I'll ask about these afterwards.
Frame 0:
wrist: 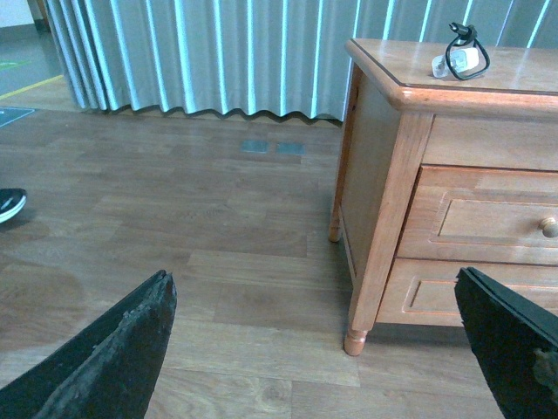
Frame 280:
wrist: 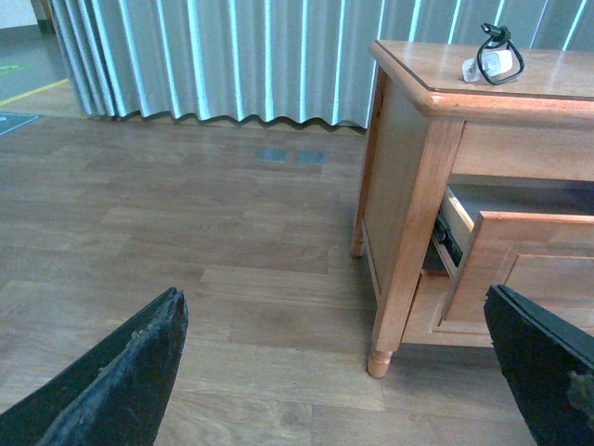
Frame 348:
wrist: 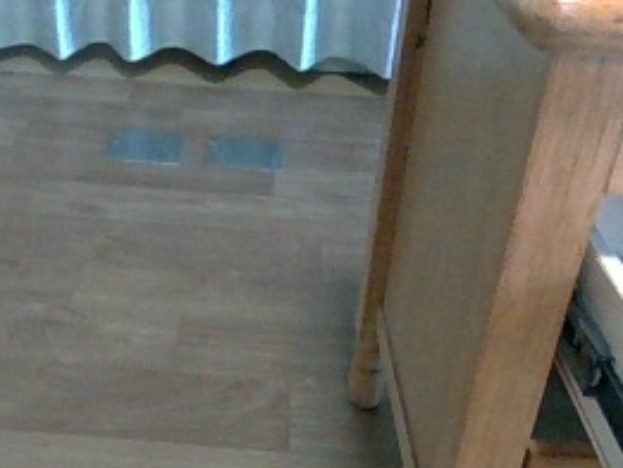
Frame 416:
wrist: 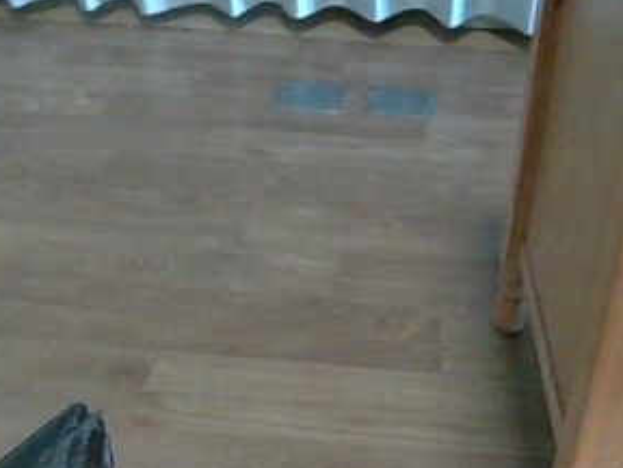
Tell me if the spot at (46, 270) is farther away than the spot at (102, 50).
nope
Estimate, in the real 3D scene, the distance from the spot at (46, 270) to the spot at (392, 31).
Straight line: 1.091 meters.
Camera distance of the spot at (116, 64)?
Depth: 1.722 meters.
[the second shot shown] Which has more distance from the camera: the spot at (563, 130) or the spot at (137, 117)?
That's the spot at (137, 117).
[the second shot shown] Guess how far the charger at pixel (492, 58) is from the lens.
It's 0.388 meters away.
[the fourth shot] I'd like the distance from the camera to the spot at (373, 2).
Estimated at 1.880 meters.
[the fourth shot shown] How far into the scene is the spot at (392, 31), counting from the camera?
About 1.922 meters.
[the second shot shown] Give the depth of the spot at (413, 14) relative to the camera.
1.603 meters, roughly.
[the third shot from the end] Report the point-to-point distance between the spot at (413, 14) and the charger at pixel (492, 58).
Roughly 1.462 meters in a straight line.
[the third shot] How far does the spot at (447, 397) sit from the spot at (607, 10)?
Somewhere around 0.241 meters.
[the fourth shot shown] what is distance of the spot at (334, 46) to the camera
I'd estimate 1.815 meters.
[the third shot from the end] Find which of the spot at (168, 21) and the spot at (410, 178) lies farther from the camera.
Probably the spot at (168, 21).
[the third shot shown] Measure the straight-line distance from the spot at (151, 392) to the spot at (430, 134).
Somewhere around 0.437 meters.
